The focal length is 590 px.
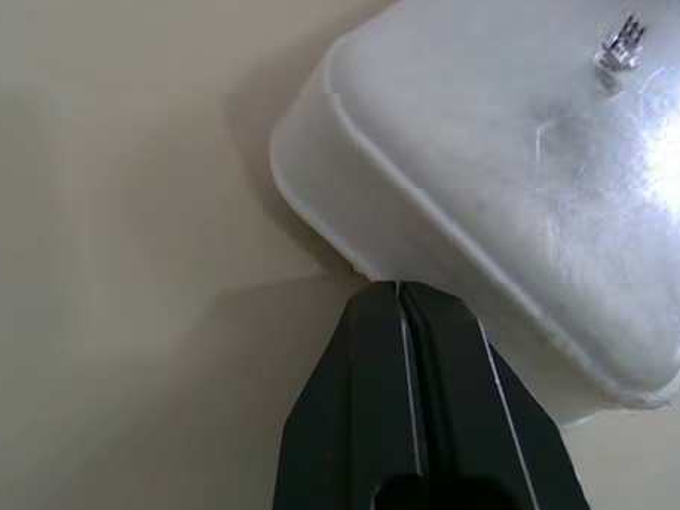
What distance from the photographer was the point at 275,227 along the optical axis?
0.105 m

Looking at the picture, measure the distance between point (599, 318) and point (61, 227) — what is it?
0.084m

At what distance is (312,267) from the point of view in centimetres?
10.6

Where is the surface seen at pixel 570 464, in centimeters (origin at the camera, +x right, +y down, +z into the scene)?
(2.4, 2.2, 6.0)

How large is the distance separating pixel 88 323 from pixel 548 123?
86mm

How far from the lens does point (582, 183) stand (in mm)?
105

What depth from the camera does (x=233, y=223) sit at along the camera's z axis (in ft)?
0.333

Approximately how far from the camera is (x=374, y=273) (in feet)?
0.335

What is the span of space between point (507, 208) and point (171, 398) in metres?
0.059

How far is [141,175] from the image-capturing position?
97 mm

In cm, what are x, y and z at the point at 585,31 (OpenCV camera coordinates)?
(5.6, -5.1, 13.1)

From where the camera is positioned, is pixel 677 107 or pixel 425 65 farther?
pixel 677 107

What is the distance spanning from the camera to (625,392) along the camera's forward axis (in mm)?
91

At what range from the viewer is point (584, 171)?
0.350 ft

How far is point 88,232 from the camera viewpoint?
0.296ft

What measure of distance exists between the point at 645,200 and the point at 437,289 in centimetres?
5.3

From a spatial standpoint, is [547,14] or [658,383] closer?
[658,383]

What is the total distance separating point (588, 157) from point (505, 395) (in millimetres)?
63

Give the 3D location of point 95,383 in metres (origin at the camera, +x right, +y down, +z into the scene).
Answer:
(-0.034, 0.018, 0.082)

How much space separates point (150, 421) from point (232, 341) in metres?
0.017
